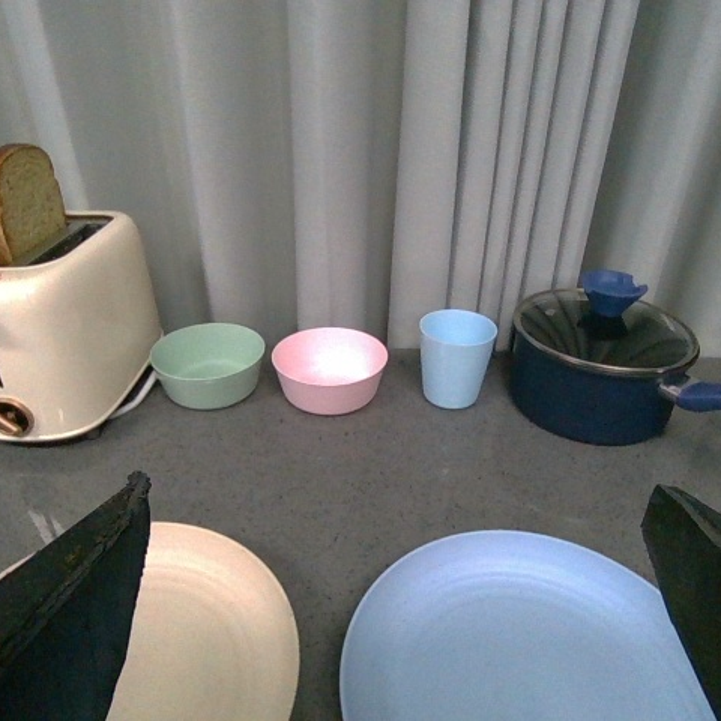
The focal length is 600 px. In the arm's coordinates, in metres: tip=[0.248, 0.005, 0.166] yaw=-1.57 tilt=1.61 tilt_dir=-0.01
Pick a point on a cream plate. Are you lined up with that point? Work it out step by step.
Cream plate: at (209, 633)
Spot straight below the gripper: below the image
Offset right in the image ≈ -0.100 m
Offset up in the image ≈ 0.176 m
Image right, in the arm's axes = (cos(yaw), sin(yaw)) = (cos(-1.57), sin(-1.57)) = (0.001, -1.000)
Image up, in the arm's axes = (-sin(yaw), cos(yaw)) = (1.000, 0.001)
Move = offset right * image right + offset up * image up = -0.100 * (0.001, -1.000) + 0.176 * (1.000, 0.001) = (0.176, 0.100) m
New position = tip + move = (0.248, 0.005) + (0.176, 0.100) = (0.424, 0.105) m
Length of the move = sqrt(0.176^2 + 0.100^2) = 0.202 m
Lined up (within 0.02 m)? 0.202 >= 0.02, so no
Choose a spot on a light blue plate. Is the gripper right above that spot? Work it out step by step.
Light blue plate: at (524, 633)
Spot straight below the gripper: below the image
Offset right in the image ≈ 0.101 m
Offset up in the image ≈ 0.180 m
Image right, in the arm's axes = (cos(yaw), sin(yaw)) = (cos(-1.57), sin(-1.57)) = (0.001, -1.000)
Image up, in the arm's axes = (-sin(yaw), cos(yaw)) = (1.000, 0.001)
Move = offset right * image right + offset up * image up = 0.101 * (0.001, -1.000) + 0.180 * (1.000, 0.001) = (0.180, -0.101) m
New position = tip + move = (0.248, 0.005) + (0.180, -0.101) = (0.428, -0.096) m
Length of the move = sqrt(0.180^2 + (-0.101)^2) = 0.206 m
Lined up (within 0.02 m)? 0.206 >= 0.02, so no
